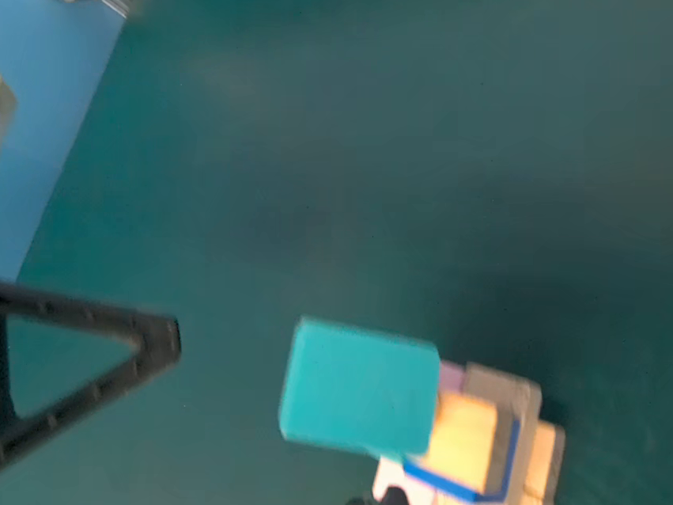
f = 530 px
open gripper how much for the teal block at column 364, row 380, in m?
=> 0.04 meters
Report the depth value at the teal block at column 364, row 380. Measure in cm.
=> 15 centimeters
